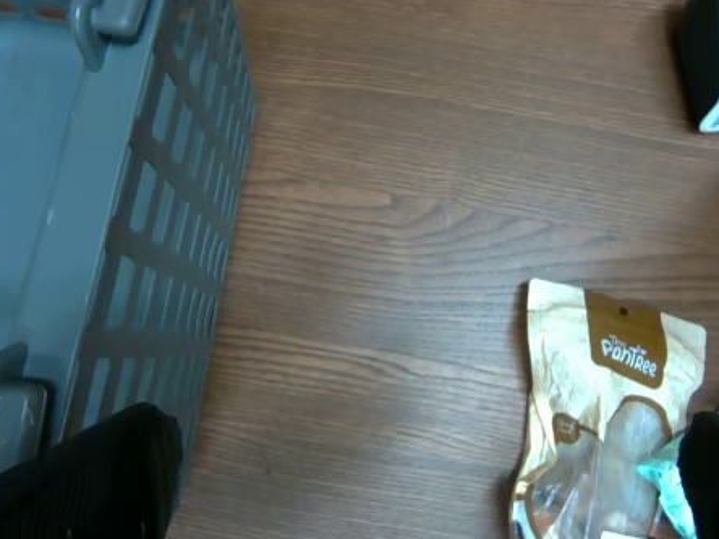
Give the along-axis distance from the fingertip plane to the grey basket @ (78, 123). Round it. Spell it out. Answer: Three inches
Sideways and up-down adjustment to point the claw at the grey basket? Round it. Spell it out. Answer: Left: four inches, up: one inch
